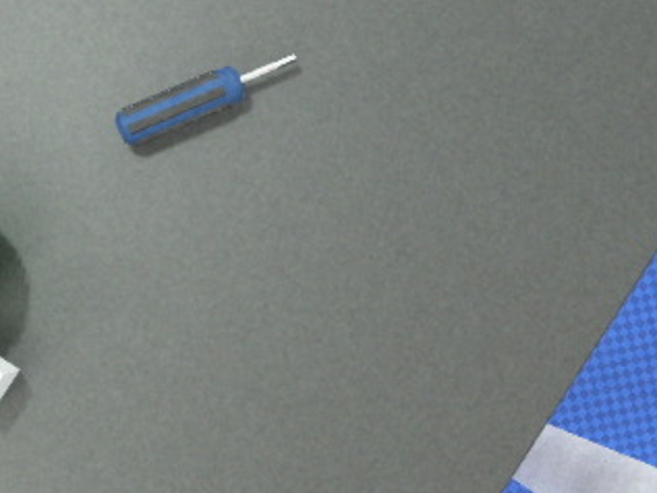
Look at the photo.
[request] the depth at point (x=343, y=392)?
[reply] About 16.3 inches
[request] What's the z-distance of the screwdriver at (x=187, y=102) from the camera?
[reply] About 15.6 inches
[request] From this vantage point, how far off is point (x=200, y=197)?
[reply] About 16.3 inches
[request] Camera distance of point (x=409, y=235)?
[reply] About 16.7 inches
